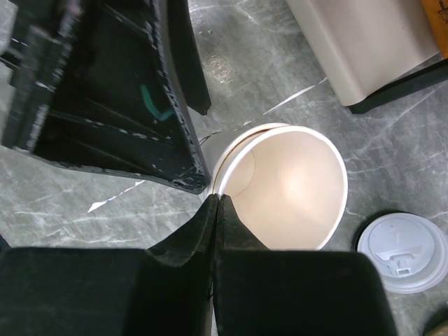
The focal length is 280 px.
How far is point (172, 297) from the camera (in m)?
0.05
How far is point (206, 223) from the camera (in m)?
0.10
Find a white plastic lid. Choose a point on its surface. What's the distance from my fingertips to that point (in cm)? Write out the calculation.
Where the fingertips would meet: at (219, 200), depth ~ 14.9 cm
White plastic lid: at (404, 245), depth ~ 31.2 cm
Forward = object depth - fingertip depth = 31.2 - 14.9 = 16.3 cm
Right of the fingertips ~ 20.6 cm
Down from the fingertips ~ 7.2 cm
Distance = sqrt(forward**2 + right**2 + down**2) = sqrt(16.3**2 + 20.6**2 + 7.2**2) = 27.2 cm
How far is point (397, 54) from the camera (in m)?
0.27
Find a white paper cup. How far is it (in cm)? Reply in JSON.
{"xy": [282, 173], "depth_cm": 19.9}
